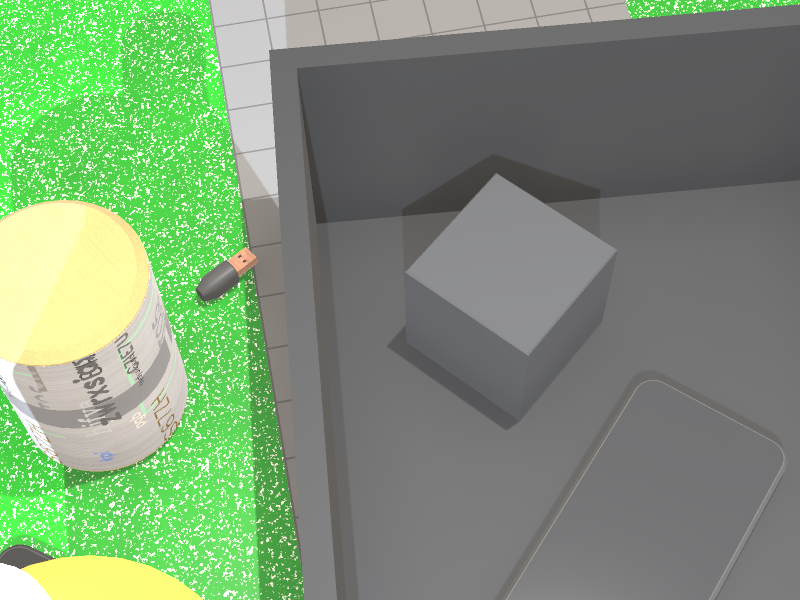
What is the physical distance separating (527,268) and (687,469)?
11.1 centimetres

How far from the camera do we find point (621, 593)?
57.5 cm

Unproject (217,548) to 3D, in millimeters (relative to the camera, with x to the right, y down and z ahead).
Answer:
(-78, 106, 601)

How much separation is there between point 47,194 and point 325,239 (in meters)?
0.141

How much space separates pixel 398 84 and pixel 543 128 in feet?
0.247

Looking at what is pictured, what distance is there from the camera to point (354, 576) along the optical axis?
1.932ft

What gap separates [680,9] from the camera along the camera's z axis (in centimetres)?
74.3

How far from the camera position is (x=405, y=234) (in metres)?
0.672

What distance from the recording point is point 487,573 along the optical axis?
1.931 ft

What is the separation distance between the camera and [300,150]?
0.554 m

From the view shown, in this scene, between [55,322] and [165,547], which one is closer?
[55,322]

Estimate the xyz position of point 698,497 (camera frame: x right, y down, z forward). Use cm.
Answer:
(12.6, 8.3, 59.5)

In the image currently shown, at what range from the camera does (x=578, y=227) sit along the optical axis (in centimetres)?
59.7

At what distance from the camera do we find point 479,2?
0.746m

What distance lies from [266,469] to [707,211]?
243 millimetres

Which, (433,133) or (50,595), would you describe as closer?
(50,595)

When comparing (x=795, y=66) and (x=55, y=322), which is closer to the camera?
(x=55, y=322)

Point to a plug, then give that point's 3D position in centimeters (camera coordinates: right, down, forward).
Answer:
(225, 275), at (-8.1, -1.1, 65.1)
